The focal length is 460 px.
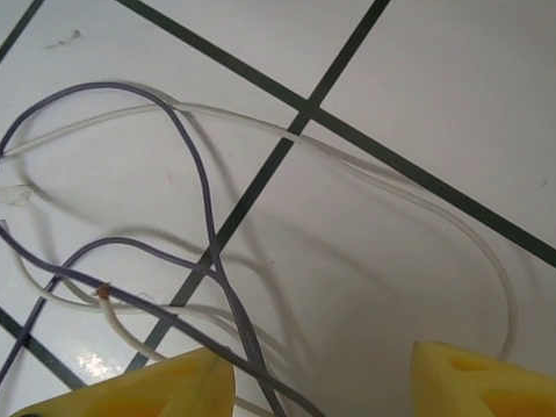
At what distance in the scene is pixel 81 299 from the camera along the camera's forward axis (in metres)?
0.14

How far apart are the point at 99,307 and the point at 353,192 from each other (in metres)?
0.08

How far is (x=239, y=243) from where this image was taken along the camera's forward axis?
5.00 inches

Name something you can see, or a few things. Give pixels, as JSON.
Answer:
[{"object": "dark purplish strand", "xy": [214, 252]}, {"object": "pale strand", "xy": [406, 192]}]

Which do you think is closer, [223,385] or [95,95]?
[223,385]

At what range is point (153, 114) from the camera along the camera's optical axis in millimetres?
139

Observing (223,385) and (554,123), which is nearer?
(223,385)

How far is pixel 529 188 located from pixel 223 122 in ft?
0.28

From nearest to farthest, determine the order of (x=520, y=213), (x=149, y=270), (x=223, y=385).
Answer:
1. (x=223, y=385)
2. (x=520, y=213)
3. (x=149, y=270)

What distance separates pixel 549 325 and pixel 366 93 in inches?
2.94

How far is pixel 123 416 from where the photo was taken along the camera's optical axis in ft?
0.24

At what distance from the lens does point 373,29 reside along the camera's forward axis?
0.414 ft

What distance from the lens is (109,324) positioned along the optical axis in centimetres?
13.3

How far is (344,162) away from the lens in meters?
0.12

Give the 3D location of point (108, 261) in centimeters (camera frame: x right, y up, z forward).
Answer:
(-4.8, -1.5, 13.6)

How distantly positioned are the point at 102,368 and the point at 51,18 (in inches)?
4.40

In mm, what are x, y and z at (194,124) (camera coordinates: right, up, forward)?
(-24, 24, 135)

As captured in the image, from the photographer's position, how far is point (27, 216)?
144mm
